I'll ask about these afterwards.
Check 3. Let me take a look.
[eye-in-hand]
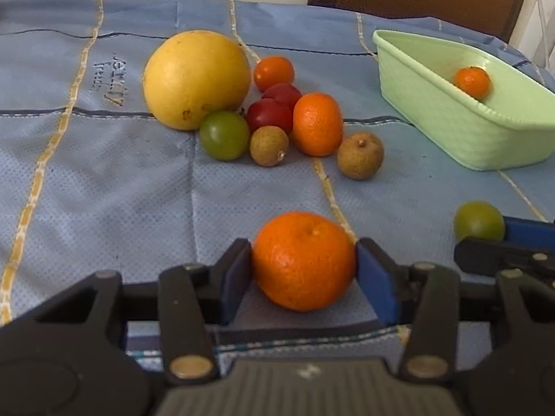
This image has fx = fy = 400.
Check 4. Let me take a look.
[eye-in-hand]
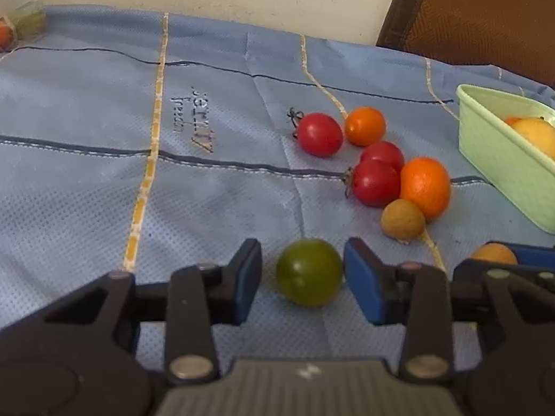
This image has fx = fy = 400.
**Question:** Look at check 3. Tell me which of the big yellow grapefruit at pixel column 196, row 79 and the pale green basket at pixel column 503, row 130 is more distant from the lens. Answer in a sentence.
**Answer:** That's the pale green basket.

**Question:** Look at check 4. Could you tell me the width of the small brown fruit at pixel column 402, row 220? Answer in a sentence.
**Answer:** My estimate is 0.026 meters.

